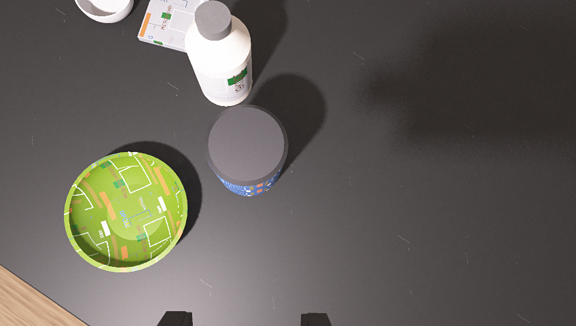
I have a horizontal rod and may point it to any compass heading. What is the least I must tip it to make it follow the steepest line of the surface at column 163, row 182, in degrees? 39°.
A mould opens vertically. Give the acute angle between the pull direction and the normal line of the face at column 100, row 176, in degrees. 50°.
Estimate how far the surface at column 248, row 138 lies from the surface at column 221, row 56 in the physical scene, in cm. 7.9 centimeters.
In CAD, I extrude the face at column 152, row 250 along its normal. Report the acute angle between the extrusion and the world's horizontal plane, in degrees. 45°.
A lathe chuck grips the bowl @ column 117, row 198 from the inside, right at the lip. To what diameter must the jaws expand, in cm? 11.3 centimeters.
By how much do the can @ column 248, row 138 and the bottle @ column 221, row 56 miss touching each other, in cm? 3.6 centimeters.
